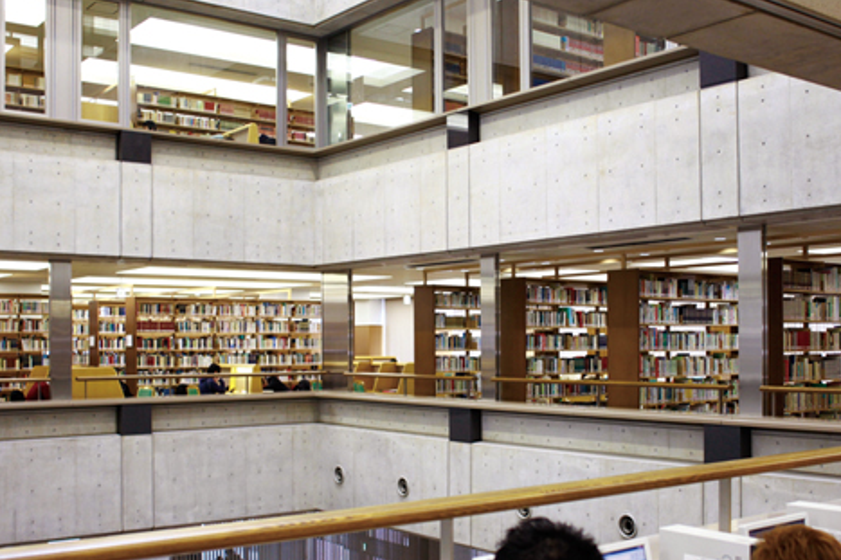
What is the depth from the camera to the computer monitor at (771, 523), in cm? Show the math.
Opposite edges: (733, 531), (804, 515)
Physical size across the view ≈ 23.9 cm
Size in the image = sqrt((804 - 733)^2 + (531 - 515)^2) = 73 px
Focal length ≈ 900 px
Distance = focal length * physical size / size in the image = 900 * 23.9 / 73 = 294.7 cm
